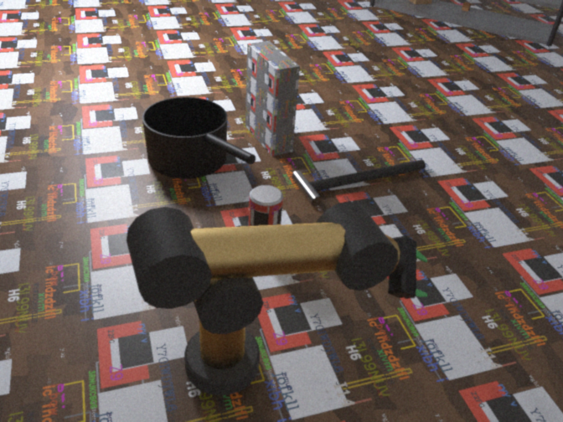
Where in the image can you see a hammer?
(350, 178)

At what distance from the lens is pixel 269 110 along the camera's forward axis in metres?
1.376

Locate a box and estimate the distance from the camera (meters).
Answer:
[271, 96], 1.345 meters

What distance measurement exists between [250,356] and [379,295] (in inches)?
11.85

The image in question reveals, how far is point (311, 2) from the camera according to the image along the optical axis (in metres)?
2.437

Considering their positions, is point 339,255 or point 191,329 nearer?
point 339,255

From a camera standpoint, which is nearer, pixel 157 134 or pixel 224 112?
pixel 157 134

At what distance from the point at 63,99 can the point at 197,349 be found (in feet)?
3.318

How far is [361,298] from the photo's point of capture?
3.463 ft

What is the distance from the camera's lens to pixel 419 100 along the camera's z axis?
1.742 m

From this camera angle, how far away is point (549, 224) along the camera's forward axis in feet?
4.178

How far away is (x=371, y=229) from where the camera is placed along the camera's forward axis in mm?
796

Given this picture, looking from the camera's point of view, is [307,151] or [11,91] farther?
[11,91]

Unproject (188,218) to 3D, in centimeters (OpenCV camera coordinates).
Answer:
(-12.7, 1.1, 76.2)

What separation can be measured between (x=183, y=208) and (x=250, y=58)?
0.434m

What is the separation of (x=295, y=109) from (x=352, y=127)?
259 millimetres

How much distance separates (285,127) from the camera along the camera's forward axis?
139.6 cm

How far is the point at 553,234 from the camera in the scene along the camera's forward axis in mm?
1245

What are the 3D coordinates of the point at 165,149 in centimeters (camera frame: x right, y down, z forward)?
(-26.5, -14.1, 128.3)

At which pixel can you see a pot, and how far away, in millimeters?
(188, 150), 1279 millimeters
